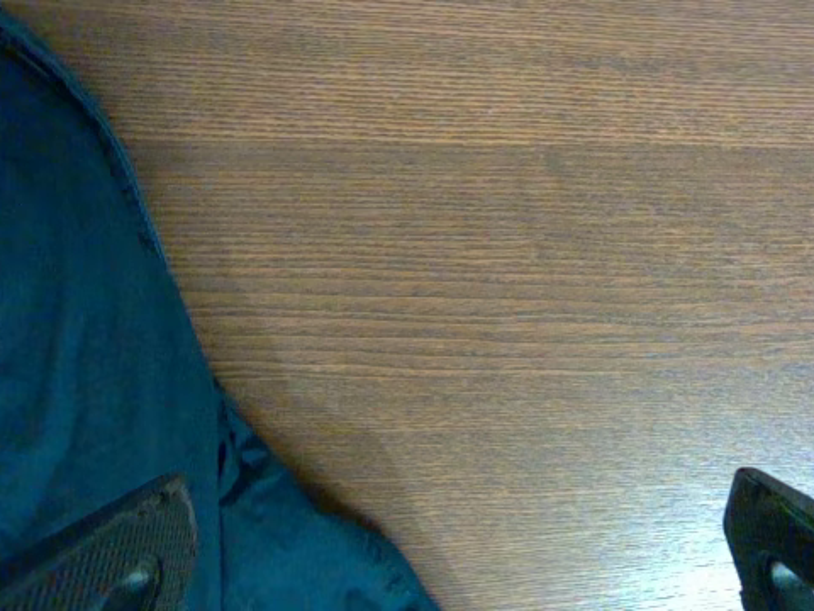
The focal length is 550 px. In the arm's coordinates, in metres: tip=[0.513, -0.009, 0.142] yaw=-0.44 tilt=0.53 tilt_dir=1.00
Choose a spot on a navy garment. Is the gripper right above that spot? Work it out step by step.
Navy garment: pixel (77, 406)
Where the gripper would land: (437, 404)
Gap right in the image: about -0.139 m
Gap up in the image: about 0.002 m
Image right, in the arm's axes = (cos(yaw), sin(yaw)) = (cos(-0.44), sin(-0.44)) = (0.905, -0.426)
Image up, in the arm's axes = (-sin(yaw), cos(yaw)) = (0.426, 0.905)
Move = gap right * image right + gap up * image up = -0.139 * (0.905, -0.426) + 0.002 * (0.426, 0.905) = (-0.125, 0.061) m
New position = tip + move = (0.513, -0.009) + (-0.125, 0.061) = (0.388, 0.052) m
Length of the move = sqrt((-0.125)^2 + 0.061^2) = 0.139 m
Lined up (within 0.02 m)? 0.139 >= 0.02, so no
